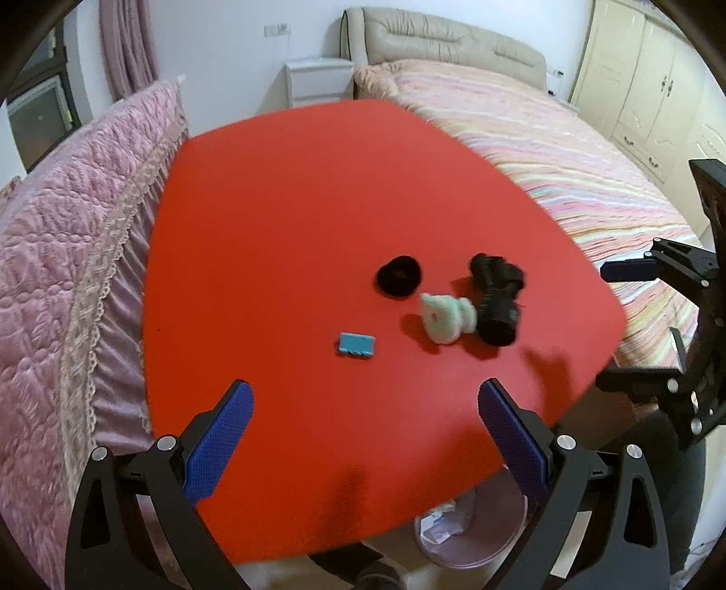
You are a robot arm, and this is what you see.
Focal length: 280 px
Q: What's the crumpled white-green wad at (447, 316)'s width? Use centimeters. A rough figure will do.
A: It's about 4 cm across.
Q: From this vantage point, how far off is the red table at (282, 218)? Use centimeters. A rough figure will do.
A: Approximately 29 cm.
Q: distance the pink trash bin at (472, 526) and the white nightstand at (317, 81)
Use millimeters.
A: Roughly 1893 mm.
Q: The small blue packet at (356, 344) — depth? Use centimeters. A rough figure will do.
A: Around 21 cm.
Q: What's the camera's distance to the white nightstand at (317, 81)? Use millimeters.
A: It's 1125 mm away.
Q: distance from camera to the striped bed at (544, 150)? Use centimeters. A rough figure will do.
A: The striped bed at (544, 150) sits about 65 cm away.
